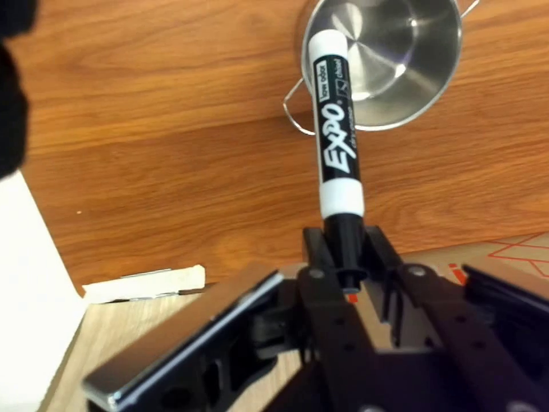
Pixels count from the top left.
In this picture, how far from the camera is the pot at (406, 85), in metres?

roughly 0.292 m

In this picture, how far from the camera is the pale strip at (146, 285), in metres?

roughly 0.397 m

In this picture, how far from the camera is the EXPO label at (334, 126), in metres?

roughly 0.176 m

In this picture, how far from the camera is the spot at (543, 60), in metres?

roughly 0.316 m

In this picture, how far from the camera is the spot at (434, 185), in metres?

roughly 0.361 m

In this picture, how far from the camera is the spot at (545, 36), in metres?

roughly 0.309 m

